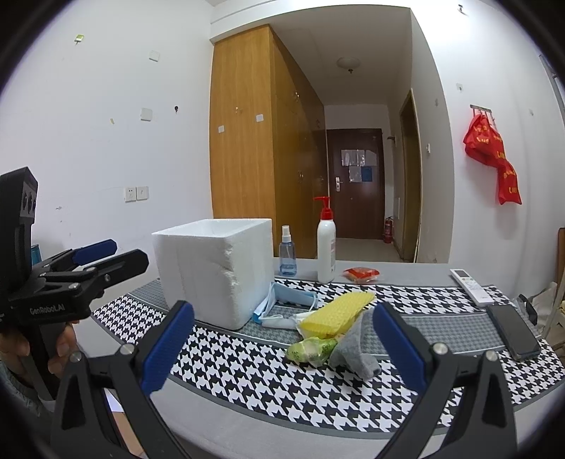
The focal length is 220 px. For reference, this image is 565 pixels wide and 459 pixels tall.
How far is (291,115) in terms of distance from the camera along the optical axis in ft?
6.107

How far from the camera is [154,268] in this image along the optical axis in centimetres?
123.8

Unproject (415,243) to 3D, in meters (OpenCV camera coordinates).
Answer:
(1.764, 0.041, 2.505)

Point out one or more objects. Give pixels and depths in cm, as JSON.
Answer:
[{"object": "tabletop", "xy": [247, 416], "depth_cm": 17.2}]

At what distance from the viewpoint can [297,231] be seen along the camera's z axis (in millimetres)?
2170

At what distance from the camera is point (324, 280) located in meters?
0.494

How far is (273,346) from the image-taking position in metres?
0.295

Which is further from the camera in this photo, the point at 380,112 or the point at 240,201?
the point at 380,112

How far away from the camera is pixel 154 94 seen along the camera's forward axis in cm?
102.9

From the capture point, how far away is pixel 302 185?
225.6cm

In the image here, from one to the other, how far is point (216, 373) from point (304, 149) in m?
2.431

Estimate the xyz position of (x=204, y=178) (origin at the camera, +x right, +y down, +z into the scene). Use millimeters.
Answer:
(-648, -517, 1665)

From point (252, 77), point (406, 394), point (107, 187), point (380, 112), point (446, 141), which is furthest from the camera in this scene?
point (380, 112)

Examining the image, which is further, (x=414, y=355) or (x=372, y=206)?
(x=372, y=206)

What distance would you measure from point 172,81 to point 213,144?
686mm

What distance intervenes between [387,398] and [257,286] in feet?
0.946

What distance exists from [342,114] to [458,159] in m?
3.070

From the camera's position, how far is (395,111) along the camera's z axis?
2.534 meters
